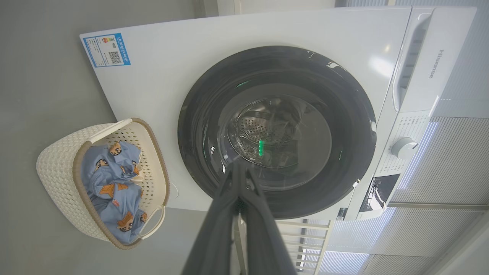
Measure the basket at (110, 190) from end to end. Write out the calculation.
Physical size ≈ 29.7 cm
Endpoints: (85, 128), (134, 246)
Size in pixels = √((134 - 85)² + (246 - 128)²) = 128 px
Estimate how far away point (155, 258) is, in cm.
72.4
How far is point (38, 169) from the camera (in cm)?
34.6
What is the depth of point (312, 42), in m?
0.35
